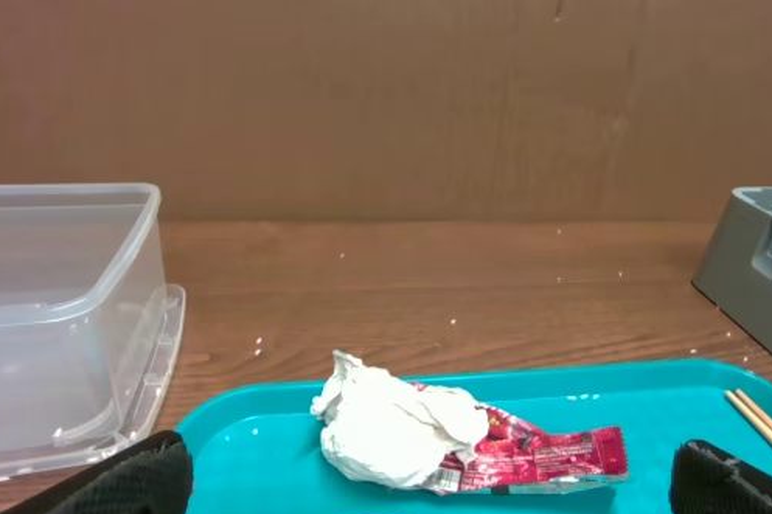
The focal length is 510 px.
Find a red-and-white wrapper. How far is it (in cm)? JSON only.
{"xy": [539, 457], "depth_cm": 28.0}
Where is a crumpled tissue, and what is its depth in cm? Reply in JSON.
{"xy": [393, 435], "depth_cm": 27.0}
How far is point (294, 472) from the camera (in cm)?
28.9
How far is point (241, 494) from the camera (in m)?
0.274
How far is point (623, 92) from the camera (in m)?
0.586
